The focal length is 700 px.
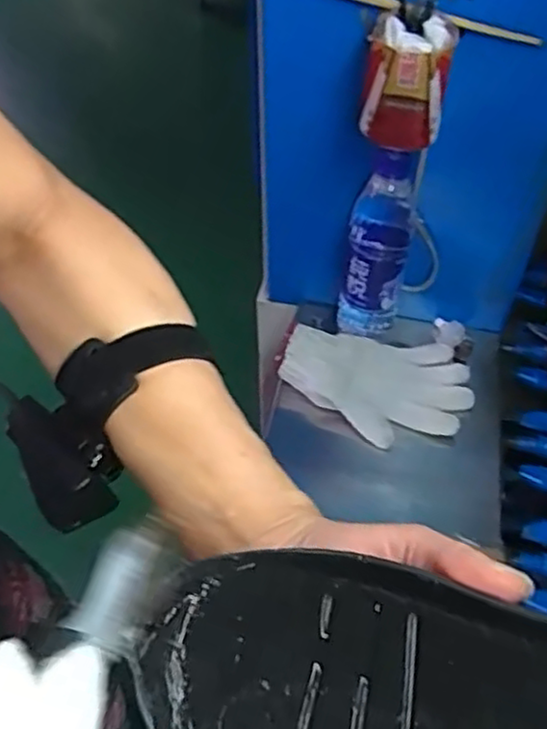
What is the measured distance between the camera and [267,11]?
2.041 ft

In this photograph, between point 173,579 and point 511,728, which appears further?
point 173,579

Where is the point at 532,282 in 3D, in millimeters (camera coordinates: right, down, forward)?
(338, -107, 904)

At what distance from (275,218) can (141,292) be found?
1.570ft

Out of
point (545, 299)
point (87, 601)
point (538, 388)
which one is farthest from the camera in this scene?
point (545, 299)

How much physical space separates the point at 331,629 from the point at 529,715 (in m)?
0.075

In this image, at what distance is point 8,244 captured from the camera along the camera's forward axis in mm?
349

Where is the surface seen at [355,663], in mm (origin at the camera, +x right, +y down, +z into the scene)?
(29, 105, 241)

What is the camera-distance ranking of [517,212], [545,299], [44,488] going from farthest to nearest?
[545,299] > [517,212] > [44,488]

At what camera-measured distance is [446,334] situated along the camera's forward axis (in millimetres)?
782

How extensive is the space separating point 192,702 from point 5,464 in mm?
491

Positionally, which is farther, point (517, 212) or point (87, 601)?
point (517, 212)

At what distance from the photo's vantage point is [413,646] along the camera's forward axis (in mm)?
234

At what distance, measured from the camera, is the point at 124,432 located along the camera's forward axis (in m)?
0.329

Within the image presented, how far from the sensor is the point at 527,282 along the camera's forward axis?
35.67 inches

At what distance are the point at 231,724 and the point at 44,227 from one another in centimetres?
23.5

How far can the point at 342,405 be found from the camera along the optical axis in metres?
0.706

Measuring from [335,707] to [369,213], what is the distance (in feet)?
1.718

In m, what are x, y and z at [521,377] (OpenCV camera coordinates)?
(0.289, 0.016, 0.800)

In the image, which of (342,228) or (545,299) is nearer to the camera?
(342,228)

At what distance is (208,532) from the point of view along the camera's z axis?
30.2 centimetres

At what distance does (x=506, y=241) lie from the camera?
732 millimetres

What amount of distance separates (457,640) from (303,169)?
608mm
